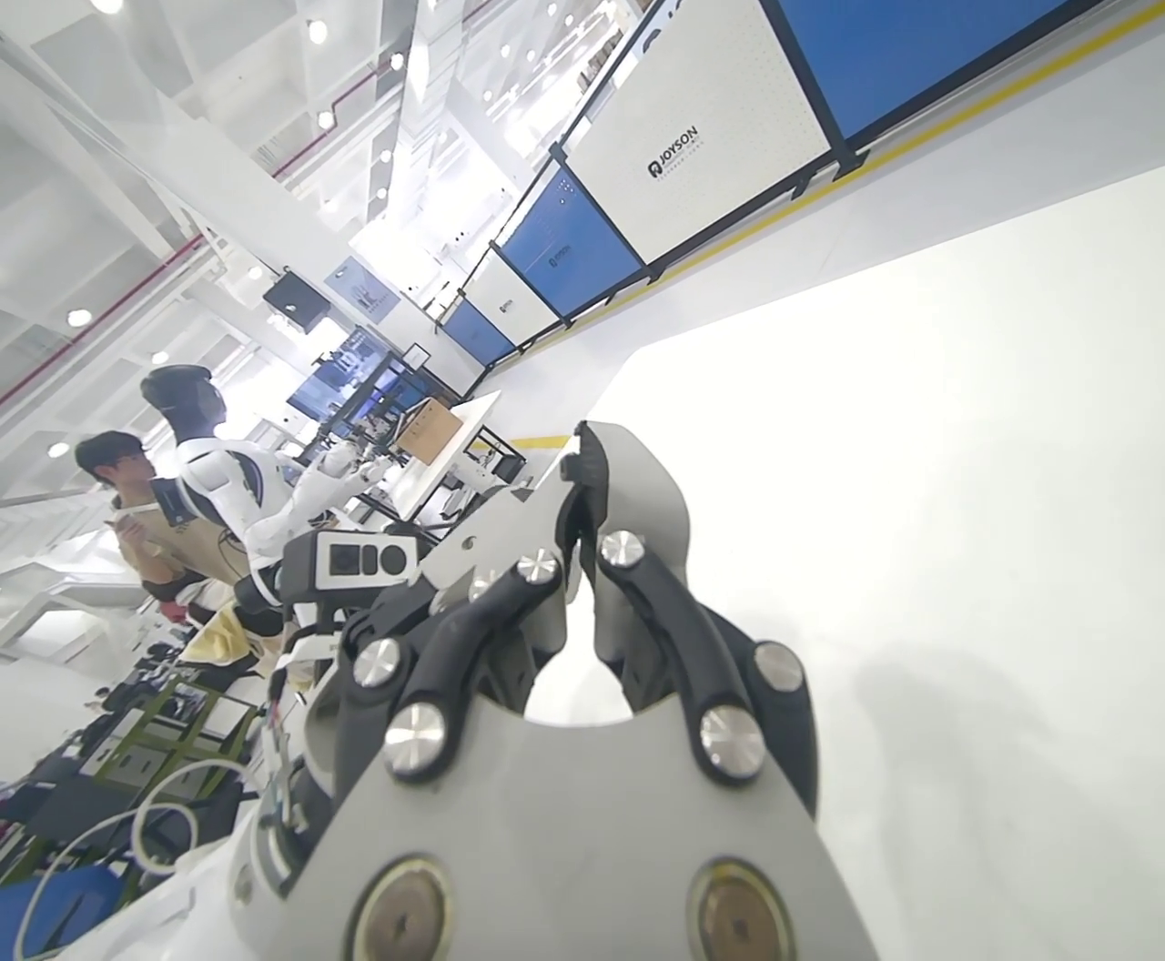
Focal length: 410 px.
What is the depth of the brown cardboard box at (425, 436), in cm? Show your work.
Actual size ~ 23.5 cm
Endpoints: (411, 455), (447, 409)
Size in the image = sqrt((447 - 411)**2 + (455 - 409)**2) = 58 px
Depth = focal length * actual size / size in the image = 410 * 23.5 / 58 = 166.1 cm
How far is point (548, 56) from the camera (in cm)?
438.6
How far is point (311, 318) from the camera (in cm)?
450.8
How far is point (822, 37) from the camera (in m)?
1.623
